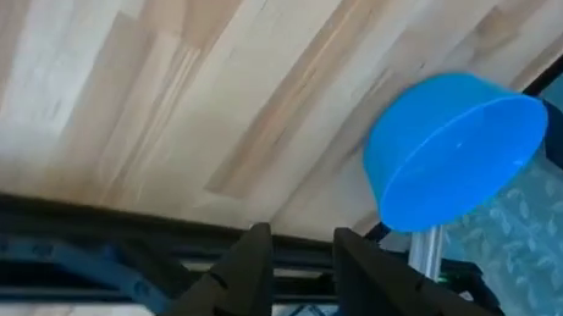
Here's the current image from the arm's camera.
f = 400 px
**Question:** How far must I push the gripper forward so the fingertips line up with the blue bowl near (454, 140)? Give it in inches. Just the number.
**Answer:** 7.1

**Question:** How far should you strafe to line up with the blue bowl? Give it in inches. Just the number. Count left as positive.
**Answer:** -4.8

